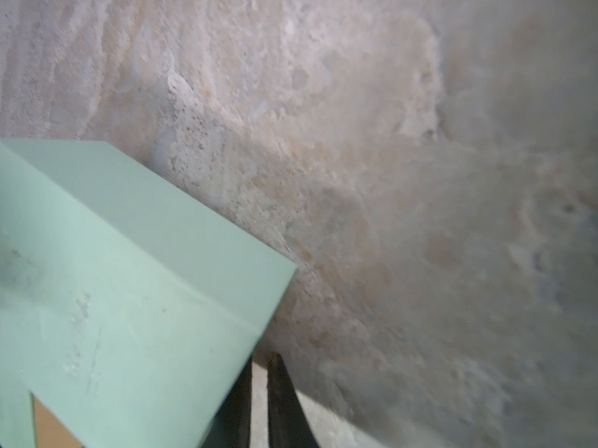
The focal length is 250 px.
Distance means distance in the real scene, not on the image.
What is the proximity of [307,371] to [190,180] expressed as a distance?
80 millimetres

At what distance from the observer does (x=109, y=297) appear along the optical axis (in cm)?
6.9

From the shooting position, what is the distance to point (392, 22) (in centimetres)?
6.7

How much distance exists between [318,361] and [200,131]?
8.9cm

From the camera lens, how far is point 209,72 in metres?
0.084

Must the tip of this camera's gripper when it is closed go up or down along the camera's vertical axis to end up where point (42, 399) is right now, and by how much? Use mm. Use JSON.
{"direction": "down", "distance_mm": 17}

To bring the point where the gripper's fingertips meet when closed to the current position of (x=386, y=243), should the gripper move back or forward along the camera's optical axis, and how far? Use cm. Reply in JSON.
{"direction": "back", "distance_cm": 1.7}

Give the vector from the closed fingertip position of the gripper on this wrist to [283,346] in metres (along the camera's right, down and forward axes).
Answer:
(0.007, -0.008, 0.000)

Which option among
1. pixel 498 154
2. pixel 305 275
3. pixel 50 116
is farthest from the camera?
pixel 50 116

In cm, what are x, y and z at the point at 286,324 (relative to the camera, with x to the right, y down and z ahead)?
(-0.5, 3.5, 9.2)

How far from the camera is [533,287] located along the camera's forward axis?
0.227ft

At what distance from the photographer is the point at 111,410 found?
78 mm

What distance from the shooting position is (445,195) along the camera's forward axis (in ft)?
0.232

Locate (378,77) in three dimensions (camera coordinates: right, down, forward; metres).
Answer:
(0.020, -0.036, 0.070)

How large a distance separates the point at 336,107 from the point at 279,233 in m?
0.040

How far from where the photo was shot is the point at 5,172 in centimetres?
7.0

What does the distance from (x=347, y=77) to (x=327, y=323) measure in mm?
71

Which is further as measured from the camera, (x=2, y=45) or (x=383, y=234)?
(x=2, y=45)

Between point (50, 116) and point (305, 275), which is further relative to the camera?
point (50, 116)

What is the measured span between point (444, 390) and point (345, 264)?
0.142 feet

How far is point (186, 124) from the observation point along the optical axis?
0.090 m

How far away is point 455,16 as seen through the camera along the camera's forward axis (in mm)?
64

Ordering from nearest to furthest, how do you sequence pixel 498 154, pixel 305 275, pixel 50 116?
pixel 498 154
pixel 305 275
pixel 50 116

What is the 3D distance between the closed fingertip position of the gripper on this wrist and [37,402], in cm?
11.3

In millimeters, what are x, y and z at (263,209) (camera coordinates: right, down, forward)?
(-13, -5, 87)

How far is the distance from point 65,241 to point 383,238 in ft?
0.322

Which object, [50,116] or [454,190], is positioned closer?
[454,190]
